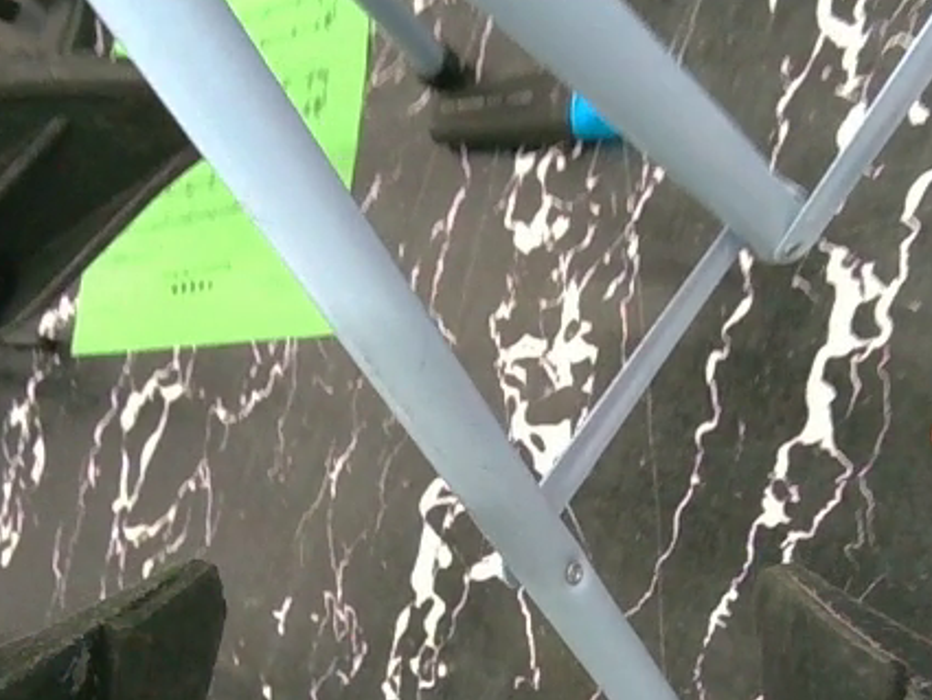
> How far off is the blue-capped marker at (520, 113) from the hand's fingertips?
27.1 centimetres.
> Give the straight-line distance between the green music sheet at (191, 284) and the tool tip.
38.7 centimetres.
